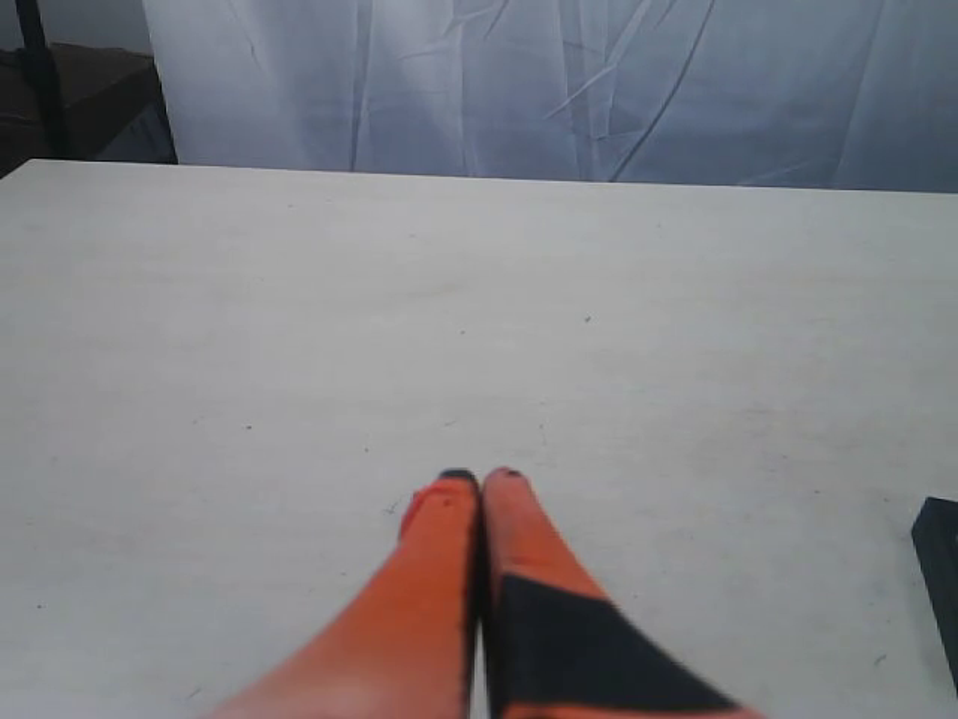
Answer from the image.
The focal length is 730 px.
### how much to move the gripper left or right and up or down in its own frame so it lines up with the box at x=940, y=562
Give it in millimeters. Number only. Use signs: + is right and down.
+193, +131

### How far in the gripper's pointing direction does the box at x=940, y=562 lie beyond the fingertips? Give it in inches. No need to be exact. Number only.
6

